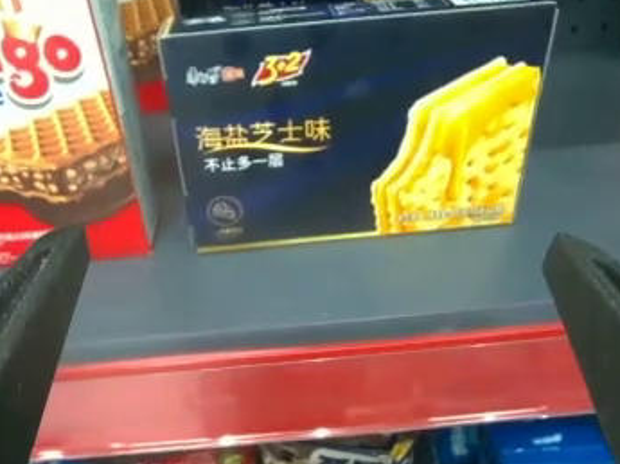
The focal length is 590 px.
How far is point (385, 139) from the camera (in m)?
0.244
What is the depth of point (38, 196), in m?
0.240
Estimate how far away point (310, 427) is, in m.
0.236
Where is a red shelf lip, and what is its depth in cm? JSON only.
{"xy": [468, 376], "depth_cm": 23.1}
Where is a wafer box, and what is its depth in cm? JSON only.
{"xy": [354, 105], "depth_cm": 23.6}
